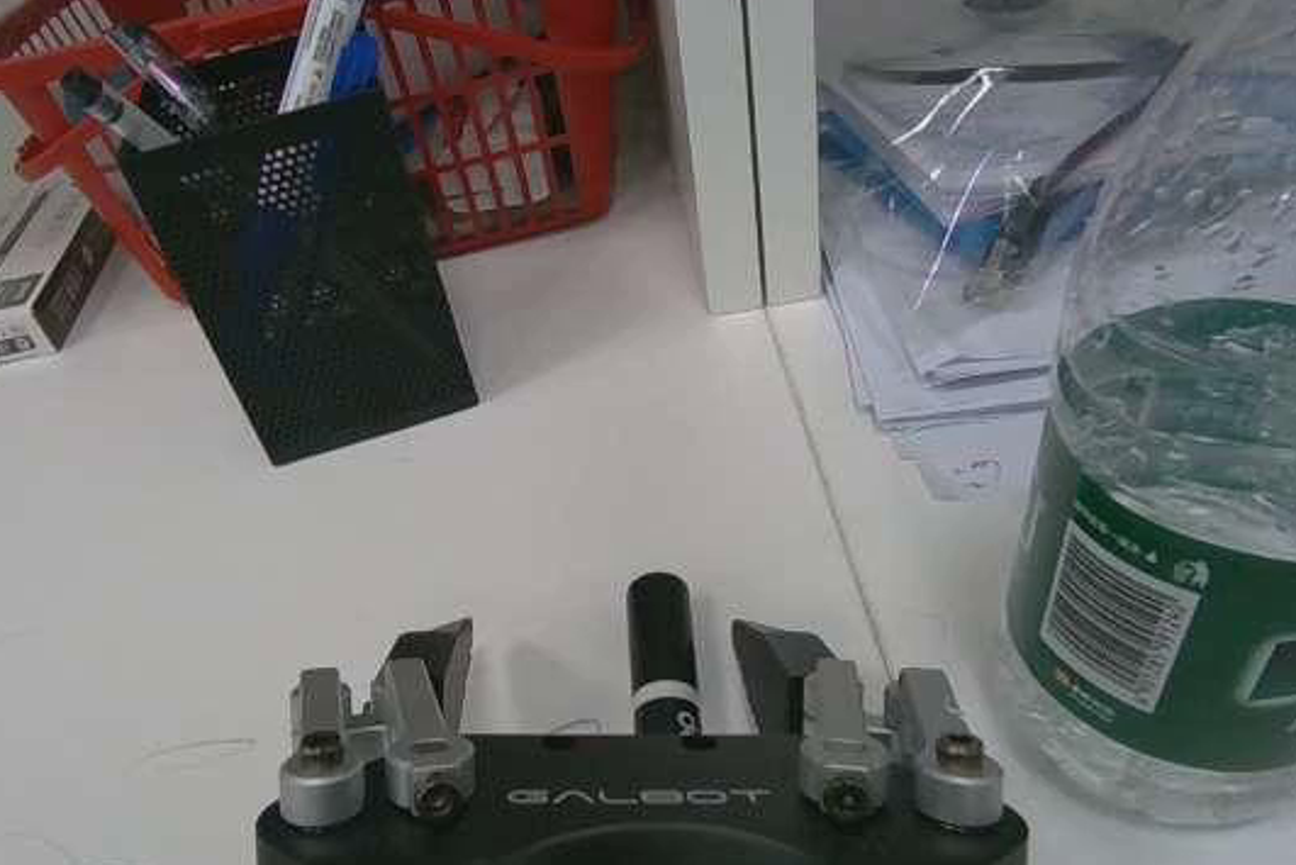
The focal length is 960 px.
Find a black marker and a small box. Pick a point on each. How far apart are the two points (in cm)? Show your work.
Black marker: pixel (663, 695), depth ≈ 19.5 cm
Small box: pixel (10, 303), depth ≈ 39.1 cm
Offset across the image ≈ 27.0 cm
Depth offset = 39.1 - 19.5 = 19.6 cm
Straight-line distance = √(offset across the image² + depth offset²) = √(27.0² + 19.6²) = 33.4 cm
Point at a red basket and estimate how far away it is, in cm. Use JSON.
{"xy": [498, 13], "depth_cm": 32.0}
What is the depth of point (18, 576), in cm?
29.6
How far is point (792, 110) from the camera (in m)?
0.281
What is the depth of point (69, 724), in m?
0.247
